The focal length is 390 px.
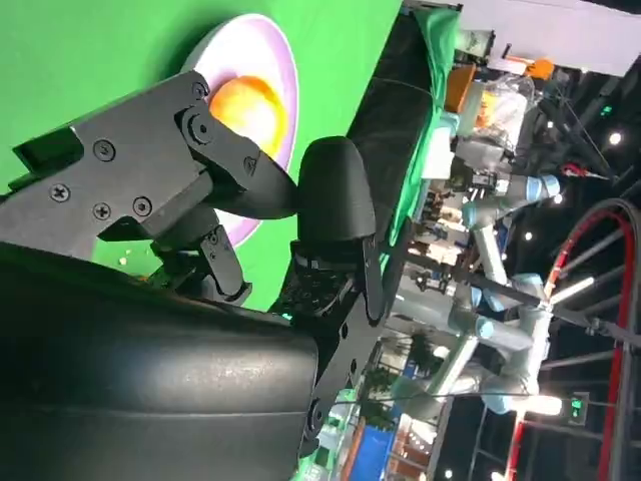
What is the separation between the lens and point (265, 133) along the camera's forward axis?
0.955ft

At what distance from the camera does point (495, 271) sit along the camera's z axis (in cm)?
120.8

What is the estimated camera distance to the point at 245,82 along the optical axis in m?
0.270

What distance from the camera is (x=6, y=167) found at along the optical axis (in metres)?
0.170

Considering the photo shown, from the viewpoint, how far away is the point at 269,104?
0.928ft

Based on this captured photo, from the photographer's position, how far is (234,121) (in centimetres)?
26.2

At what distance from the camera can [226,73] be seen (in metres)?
0.271

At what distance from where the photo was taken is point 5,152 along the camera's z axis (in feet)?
0.549
